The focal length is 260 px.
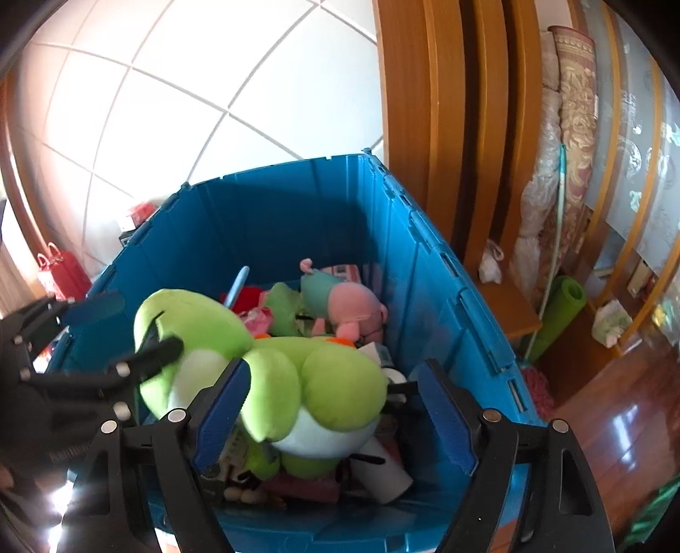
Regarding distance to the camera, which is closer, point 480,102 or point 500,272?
point 480,102

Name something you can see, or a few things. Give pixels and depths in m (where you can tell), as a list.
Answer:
- white tiled wall (191, 85)
- blue container (429, 272): 0.209 m
- pink pig plush (357, 306): 0.361 m
- green plush toy (272, 374)

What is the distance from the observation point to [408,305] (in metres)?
0.269

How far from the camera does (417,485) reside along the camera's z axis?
0.683 feet

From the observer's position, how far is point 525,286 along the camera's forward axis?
856 mm

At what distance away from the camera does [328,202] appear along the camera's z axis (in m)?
0.527

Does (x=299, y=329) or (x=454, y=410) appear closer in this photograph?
(x=454, y=410)

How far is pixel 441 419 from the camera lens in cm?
8.1

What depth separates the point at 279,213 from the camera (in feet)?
1.747

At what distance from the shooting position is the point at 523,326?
69.0cm

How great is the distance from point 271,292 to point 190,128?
58.0cm

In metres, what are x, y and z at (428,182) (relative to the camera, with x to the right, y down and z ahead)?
(0.259, -0.298, 0.655)

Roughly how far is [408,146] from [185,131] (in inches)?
25.09

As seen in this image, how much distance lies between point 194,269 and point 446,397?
0.485 meters

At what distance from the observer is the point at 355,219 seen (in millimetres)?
553

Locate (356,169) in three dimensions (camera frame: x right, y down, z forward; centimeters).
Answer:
(4.2, -23.9, 48.4)

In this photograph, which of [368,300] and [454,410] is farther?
[368,300]

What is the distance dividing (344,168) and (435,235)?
13.64 inches
